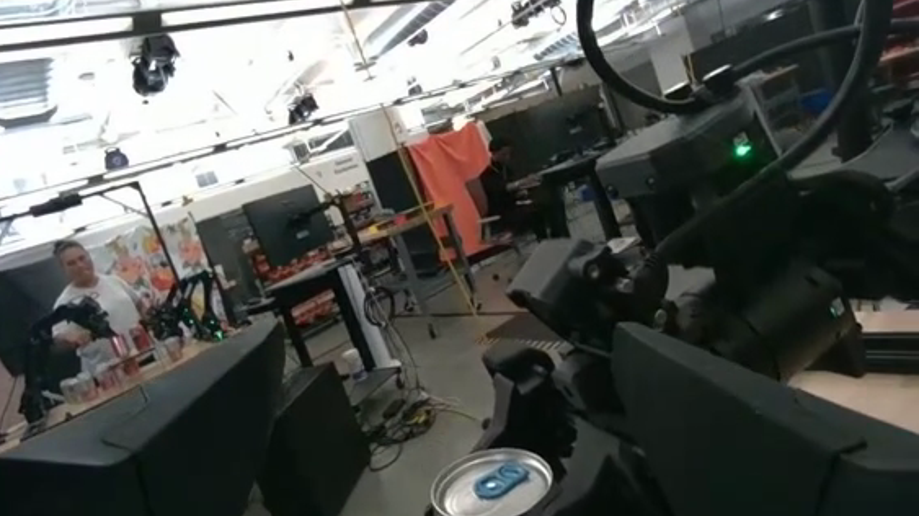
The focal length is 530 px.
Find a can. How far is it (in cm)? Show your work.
Location: (492, 485)
Edges: (431, 494), (546, 494)
Size in the image = 546 - 431 = 115 px
True size ≈ 4.7 cm
Depth = focal length × true size / size in the image = 530 × 4.7 / 115 = 21.7 cm
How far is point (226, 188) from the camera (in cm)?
493.2
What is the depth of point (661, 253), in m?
0.227
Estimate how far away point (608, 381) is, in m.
0.222
